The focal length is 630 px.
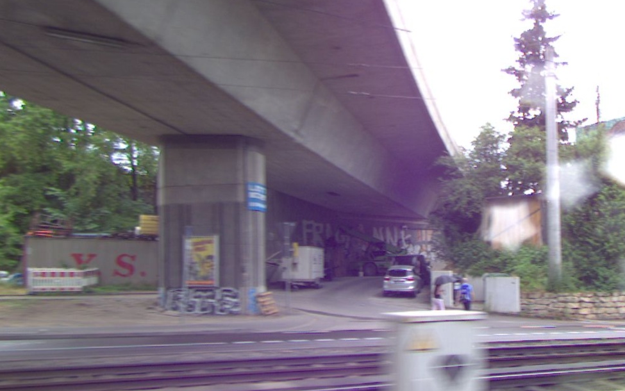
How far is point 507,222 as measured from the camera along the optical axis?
3338cm

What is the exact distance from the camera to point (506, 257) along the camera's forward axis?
3168 centimetres

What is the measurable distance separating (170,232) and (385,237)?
113 feet

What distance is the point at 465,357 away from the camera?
4220 mm

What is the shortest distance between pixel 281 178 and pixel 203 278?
14.8m

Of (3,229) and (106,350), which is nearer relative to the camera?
(106,350)

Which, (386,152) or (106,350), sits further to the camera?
(386,152)

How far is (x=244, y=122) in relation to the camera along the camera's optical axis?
75.3 feet

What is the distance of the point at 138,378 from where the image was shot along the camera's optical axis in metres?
8.36

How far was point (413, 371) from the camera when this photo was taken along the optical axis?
4070mm

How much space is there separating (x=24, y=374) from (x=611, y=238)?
25.2 m

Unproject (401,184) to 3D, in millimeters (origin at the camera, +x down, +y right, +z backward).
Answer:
(-762, 6552, -45967)

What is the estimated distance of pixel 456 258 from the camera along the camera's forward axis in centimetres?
3361

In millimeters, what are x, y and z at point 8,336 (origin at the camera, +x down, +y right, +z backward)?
(3222, -7040, -15502)

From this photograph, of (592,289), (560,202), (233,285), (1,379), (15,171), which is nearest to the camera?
(1,379)

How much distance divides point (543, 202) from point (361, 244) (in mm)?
25827

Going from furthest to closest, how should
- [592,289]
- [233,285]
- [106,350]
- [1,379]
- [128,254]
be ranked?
[128,254], [592,289], [233,285], [106,350], [1,379]

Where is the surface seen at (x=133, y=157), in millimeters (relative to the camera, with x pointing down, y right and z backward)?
(-2104, -10650, -40388)

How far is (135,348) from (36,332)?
5.15 m

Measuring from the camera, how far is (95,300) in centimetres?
2572

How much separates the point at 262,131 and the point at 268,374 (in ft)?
52.1

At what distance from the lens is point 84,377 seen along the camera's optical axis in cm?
818

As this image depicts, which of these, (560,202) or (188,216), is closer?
(188,216)
